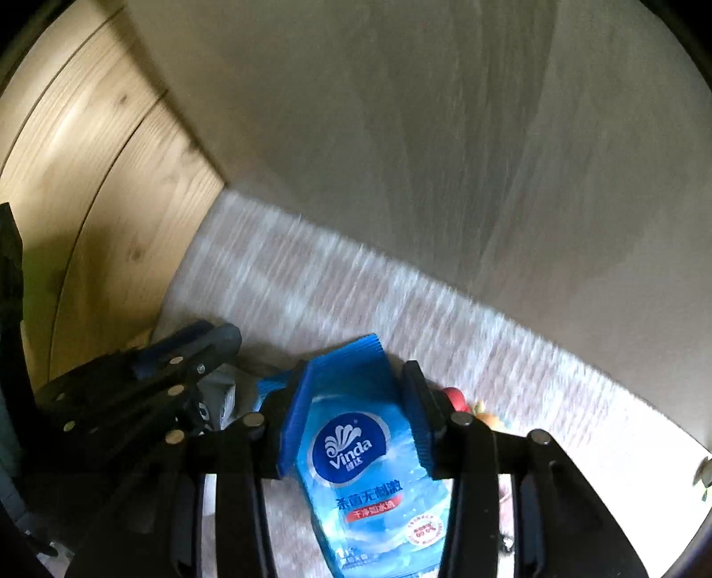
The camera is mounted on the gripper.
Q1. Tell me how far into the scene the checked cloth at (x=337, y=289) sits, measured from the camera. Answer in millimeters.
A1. 142

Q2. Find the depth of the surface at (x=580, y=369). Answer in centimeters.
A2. 9.8

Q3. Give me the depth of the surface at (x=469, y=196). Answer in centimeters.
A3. 7.6

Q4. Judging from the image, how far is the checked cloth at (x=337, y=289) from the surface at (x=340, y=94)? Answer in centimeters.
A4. 9.6

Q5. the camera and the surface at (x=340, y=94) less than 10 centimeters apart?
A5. Yes.

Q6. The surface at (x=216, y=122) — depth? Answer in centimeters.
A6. 10.2

